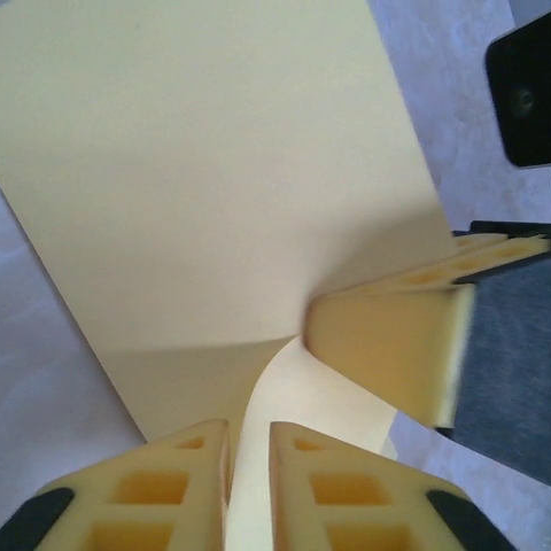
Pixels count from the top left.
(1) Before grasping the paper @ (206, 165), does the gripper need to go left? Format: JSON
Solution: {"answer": true}
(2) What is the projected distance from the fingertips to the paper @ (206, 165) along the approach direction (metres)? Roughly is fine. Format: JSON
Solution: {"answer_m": 0.04}
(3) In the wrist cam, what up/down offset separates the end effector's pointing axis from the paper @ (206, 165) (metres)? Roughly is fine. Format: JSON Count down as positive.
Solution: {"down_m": -0.05}
